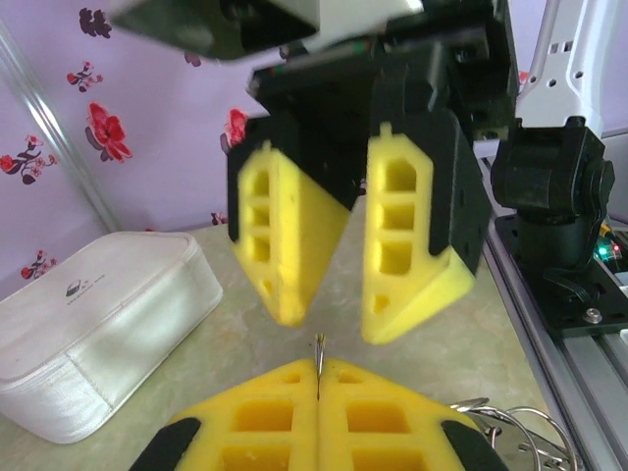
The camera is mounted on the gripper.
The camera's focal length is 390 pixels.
> Of the two, the spot at pixel 369,83 and the spot at pixel 244,395, which is closest to the camera?
Comparing the spot at pixel 369,83 with the spot at pixel 244,395, the nearer to the camera is the spot at pixel 244,395.
> Of the two, the spot at pixel 296,36 and the spot at pixel 557,209, which is closest to the camera?
Comparing the spot at pixel 296,36 with the spot at pixel 557,209, the nearer to the camera is the spot at pixel 296,36.
> Of the two, the spot at pixel 477,17 and the spot at pixel 49,358, which is closest to the camera?
Comparing the spot at pixel 477,17 with the spot at pixel 49,358, the nearer to the camera is the spot at pixel 477,17.
> Depth of the spot at pixel 579,254 from the viewer?
The spot at pixel 579,254 is at a depth of 357 mm.
> What's the length of the vector from the spot at pixel 49,358 to the spot at pixel 579,254?
The spot at pixel 579,254 lies at a distance from the spot at pixel 49,358 of about 503 mm.
> Determine the distance from the spot at pixel 244,395 to the spot at pixel 557,209.
The direct distance between the spot at pixel 244,395 and the spot at pixel 557,209 works out to 336 mm.
